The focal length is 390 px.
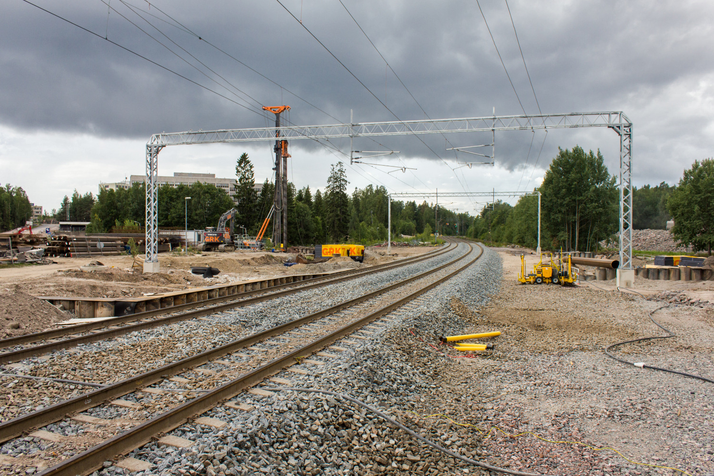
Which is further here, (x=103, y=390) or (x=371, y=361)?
(x=371, y=361)

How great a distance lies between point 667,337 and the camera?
379 inches

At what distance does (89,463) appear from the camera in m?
3.72

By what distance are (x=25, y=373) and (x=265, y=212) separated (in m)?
74.1

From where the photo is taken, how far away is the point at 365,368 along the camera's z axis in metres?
6.44

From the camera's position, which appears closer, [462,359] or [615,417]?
[615,417]

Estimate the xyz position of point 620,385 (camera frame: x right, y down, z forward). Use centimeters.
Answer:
(441, 247, 645)

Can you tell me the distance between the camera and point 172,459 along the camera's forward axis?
3768 millimetres

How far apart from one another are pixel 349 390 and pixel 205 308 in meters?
7.33

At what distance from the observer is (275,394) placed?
5285 mm

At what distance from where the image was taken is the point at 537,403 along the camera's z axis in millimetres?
5824

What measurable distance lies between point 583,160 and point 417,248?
89.9ft

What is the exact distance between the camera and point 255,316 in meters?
10.8

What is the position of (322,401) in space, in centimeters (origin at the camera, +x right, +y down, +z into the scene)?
(-45, 211, 498)

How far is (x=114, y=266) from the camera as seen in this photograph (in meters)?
24.2

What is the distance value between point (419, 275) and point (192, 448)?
17874 millimetres

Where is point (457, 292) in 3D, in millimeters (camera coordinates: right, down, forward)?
(4030, 2173, 15516)

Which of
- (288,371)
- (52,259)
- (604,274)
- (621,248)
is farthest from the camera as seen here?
(52,259)

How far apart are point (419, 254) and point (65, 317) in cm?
3819

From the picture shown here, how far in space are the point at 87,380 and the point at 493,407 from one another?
636 cm

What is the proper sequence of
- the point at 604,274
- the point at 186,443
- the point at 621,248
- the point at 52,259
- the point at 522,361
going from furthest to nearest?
the point at 52,259 > the point at 604,274 > the point at 621,248 > the point at 522,361 > the point at 186,443

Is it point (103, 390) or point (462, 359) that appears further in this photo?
point (462, 359)

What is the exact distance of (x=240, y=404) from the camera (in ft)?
17.0
